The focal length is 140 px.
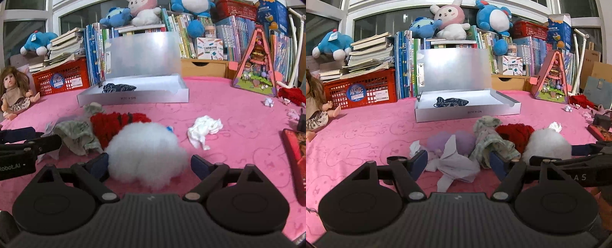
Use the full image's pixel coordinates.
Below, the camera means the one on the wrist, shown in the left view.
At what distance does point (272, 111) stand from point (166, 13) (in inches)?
21.90

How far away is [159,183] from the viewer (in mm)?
130

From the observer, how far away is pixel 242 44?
49.6 centimetres

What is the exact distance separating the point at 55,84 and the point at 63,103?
0.282 meters

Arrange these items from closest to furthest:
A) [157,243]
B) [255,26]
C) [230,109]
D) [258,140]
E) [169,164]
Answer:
1. [157,243]
2. [169,164]
3. [258,140]
4. [230,109]
5. [255,26]

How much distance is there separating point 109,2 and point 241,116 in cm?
91.8

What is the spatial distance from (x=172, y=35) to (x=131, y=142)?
0.521 meters

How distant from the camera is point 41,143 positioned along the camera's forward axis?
11.8cm

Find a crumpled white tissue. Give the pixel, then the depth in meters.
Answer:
(203, 130), 0.199 meters

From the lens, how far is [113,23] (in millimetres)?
529

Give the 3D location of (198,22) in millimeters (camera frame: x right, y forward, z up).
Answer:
(199, 469, 415)

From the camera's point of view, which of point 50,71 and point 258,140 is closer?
point 258,140

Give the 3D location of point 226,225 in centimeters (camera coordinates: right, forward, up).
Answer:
(2.7, 3.6, -3.7)

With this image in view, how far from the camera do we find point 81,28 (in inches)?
18.97

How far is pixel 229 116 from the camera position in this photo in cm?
26.8

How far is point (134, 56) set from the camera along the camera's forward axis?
535 millimetres

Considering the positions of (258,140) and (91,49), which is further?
(91,49)

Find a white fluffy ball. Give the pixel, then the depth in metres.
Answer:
[145,152], 0.138 metres

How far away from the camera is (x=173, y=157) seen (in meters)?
0.137
